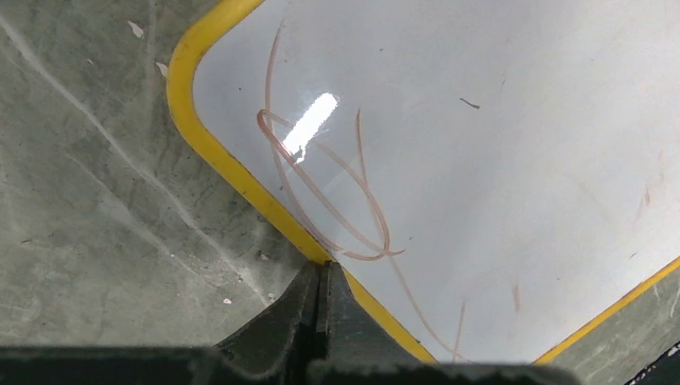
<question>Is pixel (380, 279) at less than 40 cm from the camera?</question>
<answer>Yes</answer>
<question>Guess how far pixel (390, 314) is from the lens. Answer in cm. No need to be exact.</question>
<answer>17 cm from the camera.</answer>
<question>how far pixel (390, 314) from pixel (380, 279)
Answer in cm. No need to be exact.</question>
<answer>The distance is about 2 cm.</answer>
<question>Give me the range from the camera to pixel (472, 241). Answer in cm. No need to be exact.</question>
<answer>Pixel (472, 241) sits about 17 cm away.</answer>
